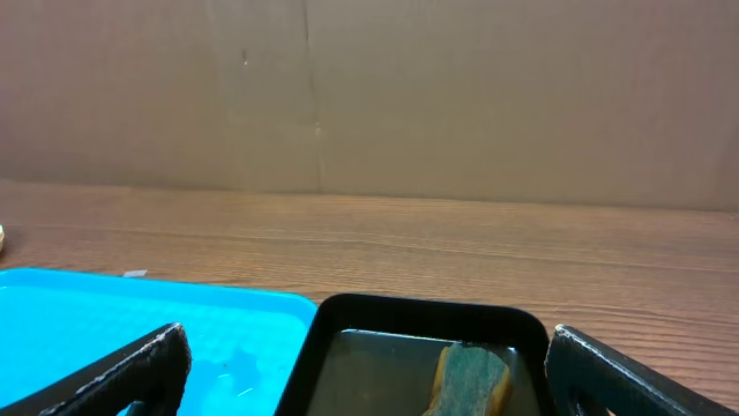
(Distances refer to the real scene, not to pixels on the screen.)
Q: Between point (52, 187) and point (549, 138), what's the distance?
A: 0.909 m
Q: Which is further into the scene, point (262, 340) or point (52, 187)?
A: point (52, 187)
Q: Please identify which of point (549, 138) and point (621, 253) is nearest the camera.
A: point (621, 253)
